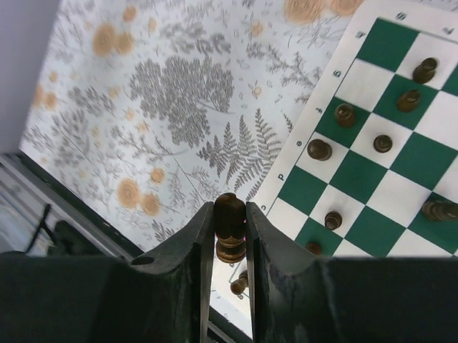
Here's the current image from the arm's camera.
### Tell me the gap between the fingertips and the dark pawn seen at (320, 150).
0.11 meters

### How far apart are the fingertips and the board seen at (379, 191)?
0.16 meters

